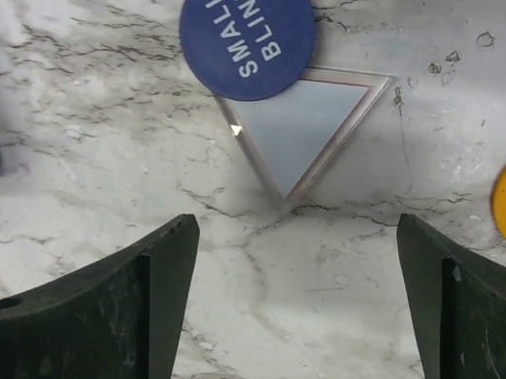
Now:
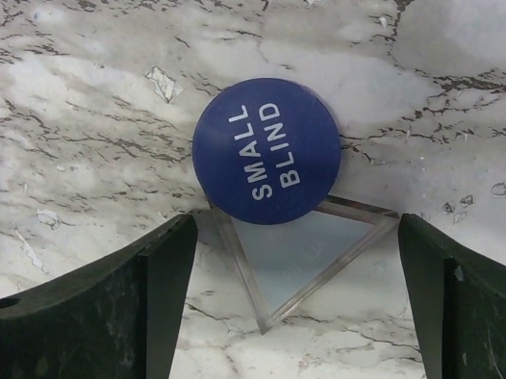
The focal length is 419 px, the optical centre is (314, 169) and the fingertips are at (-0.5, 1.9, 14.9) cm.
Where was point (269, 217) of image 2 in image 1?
[260, 92]
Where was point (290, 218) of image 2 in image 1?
[279, 90]
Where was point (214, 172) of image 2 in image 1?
[201, 58]
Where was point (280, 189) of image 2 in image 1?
[264, 62]
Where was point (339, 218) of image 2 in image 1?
[330, 85]
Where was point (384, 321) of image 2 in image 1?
[392, 203]
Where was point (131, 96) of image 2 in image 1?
[122, 2]
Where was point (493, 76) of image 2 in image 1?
out of view
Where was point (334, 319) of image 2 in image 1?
[342, 206]
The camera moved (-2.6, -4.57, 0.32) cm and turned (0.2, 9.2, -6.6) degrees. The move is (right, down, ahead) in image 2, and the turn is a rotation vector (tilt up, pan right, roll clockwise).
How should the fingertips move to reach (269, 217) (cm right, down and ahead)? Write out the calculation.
Same point in image 1: (260, 92)
Lens distortion: small
With the camera's turn undone = (260, 92) rotated by (-0.2, -9.2, 6.6) degrees = (199, 81)
Parallax in y = 81 - 217 = -136 px
Pixels from centre = 81 - 169 = -88 px
Depth = (focal length * move down - pixels from centre * move ahead) / parallax = (419 * (-4.57) - (-88) * 0.32) / (-136) = (-1914.83 - (-28.16)) / (-136) = -1886.67 / (-136) = 13.9 cm
Right of the camera = (x - centre x) * depth / focal length = (269 - 314) * 13.9 / 419 = -1.5 cm
Down from the camera = (y - centre y) * depth / focal length = (217 - 169) * 13.9 / 419 = 1.6 cm
Offset = (right, down, depth) - fingertips = (-1.5, 1.6, 13.9) - (-0.5, 1.9, 14.9) = (-1.0, -0.3, -1.0) cm
Between the fingers? maybe
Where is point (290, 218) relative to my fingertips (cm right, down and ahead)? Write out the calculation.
Same point in image 1: (279, 90)
Lens distortion: small
With the camera's turn undone = (279, 90) rotated by (-0.2, -9.2, 6.6) degrees = (220, 82)
Parallax in y = 82 - 218 = -136 px
Pixels from centre = 82 - 169 = -87 px
Depth = (focal length * move down - pixels from centre * move ahead) / parallax = (419 * (-4.57) - (-87) * 0.32) / (-136) = (-1914.83 - (-27.84)) / (-136) = -1886.99 / (-136) = 13.9 cm
Right of the camera = (x - centre x) * depth / focal length = (290 - 314) * 13.9 / 419 = -0.8 cm
Down from the camera = (y - centre y) * depth / focal length = (218 - 169) * 13.9 / 419 = 1.6 cm
Offset = (right, down, depth) - fingertips = (-0.8, 1.6, 13.9) - (-0.5, 1.9, 14.9) = (-0.3, -0.3, -1.0) cm
Between the fingers? maybe
